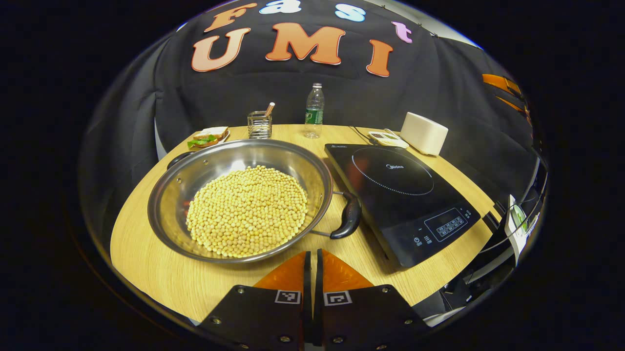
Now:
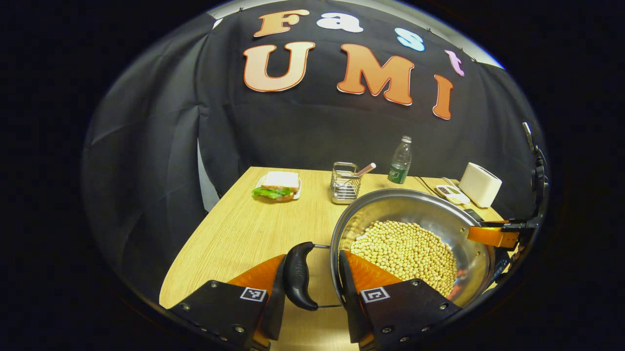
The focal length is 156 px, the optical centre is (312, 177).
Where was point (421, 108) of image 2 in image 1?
[352, 67]
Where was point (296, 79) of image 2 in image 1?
[231, 57]
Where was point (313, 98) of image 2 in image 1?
[245, 69]
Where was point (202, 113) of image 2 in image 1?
[158, 97]
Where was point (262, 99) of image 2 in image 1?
[205, 77]
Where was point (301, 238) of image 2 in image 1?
hidden
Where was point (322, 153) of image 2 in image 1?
hidden
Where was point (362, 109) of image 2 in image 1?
[290, 72]
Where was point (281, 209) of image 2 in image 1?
hidden
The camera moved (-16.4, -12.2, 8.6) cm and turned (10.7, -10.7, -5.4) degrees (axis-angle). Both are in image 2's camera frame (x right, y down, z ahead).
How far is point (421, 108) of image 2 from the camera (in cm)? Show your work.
Match in image 1: (352, 67)
Lens distortion: too large to triangulate
Depth: about 57.8 cm
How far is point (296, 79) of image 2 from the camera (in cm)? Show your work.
Match in image 1: (231, 57)
Lens distortion: too large to triangulate
Depth: about 55.5 cm
